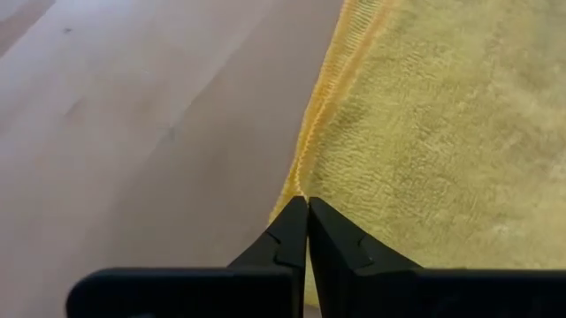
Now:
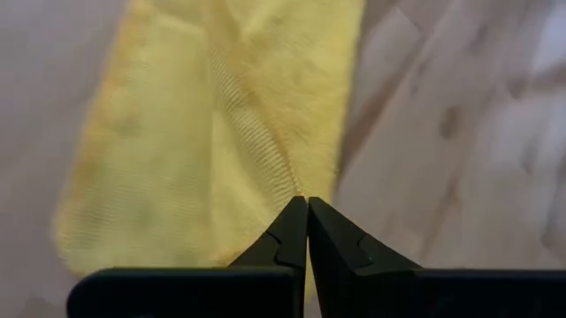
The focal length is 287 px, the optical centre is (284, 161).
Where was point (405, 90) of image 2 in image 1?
out of view
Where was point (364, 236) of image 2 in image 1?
on the gripper
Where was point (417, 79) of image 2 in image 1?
out of view
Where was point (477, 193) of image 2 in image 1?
out of view
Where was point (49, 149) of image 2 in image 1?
hidden
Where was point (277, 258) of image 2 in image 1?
on the gripper
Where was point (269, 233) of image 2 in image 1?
on the gripper
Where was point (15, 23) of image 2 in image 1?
[233, 108]
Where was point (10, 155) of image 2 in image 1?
hidden
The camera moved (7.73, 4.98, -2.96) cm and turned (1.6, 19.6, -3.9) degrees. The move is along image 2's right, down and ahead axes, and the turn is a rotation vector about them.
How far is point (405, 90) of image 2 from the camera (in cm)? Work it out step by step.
Same point in image 1: out of view, so can't triangulate
Estimated depth ≈ 25.7 cm
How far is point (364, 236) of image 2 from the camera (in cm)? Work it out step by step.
Same point in image 1: it moves with the camera, so can't triangulate
Estimated depth ≈ 7.3 cm
